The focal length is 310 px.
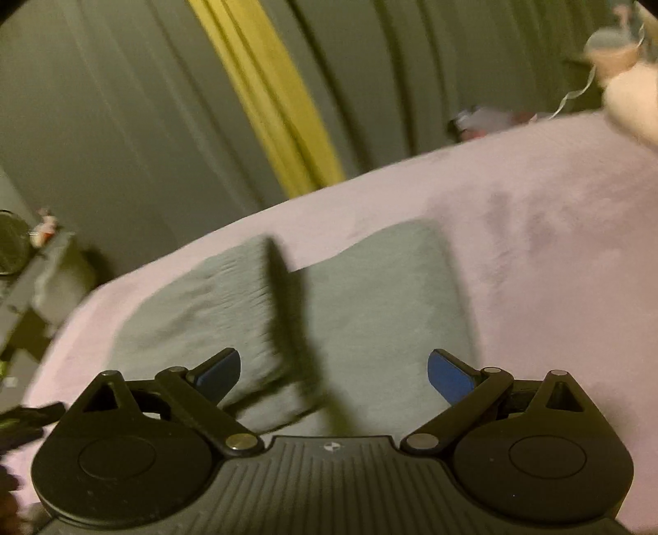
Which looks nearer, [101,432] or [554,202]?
[101,432]

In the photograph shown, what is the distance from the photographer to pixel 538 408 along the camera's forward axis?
6.1 centimetres

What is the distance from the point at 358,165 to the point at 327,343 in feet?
3.177

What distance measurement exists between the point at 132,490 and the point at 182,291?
289 millimetres

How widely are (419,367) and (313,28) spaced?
1.059 metres

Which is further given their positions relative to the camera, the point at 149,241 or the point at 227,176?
the point at 149,241

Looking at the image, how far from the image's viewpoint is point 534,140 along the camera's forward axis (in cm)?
31.7

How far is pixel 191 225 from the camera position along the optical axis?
126.6 cm

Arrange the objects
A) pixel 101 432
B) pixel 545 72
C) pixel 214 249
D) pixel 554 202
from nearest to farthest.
pixel 101 432
pixel 554 202
pixel 214 249
pixel 545 72

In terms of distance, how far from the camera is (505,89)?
32.94 inches

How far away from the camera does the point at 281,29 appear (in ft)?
2.466

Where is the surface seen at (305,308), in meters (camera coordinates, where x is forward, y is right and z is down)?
(0.269, -0.025, 0.025)

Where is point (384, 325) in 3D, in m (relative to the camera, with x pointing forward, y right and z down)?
(0.225, 0.038, 0.034)

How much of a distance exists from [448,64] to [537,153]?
81.3cm

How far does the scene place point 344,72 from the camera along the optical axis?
2.830ft

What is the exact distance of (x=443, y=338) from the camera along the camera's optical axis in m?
0.196

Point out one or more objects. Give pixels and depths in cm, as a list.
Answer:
- grey curtain (123, 123): 92.5 cm
- grey pants (370, 296): 25.0 cm

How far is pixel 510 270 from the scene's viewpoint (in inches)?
8.30
